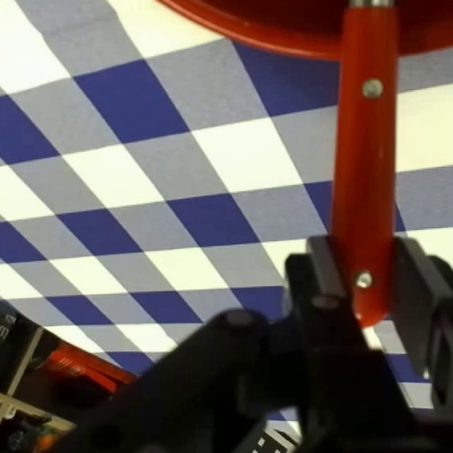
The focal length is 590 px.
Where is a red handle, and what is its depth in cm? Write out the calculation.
Position in the image: (365, 153)
Edge pixels: (335, 165), (394, 167)
Size in the image = √((394 - 335)² + (167 - 165)²) = 59 px
Real size ≈ 1.5 cm
Depth = focal length · real size / size in the image = 590 · 1.5 / 59 = 15.0 cm
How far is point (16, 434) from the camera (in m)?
1.676
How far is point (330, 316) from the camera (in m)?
0.123
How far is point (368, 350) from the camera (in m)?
0.105
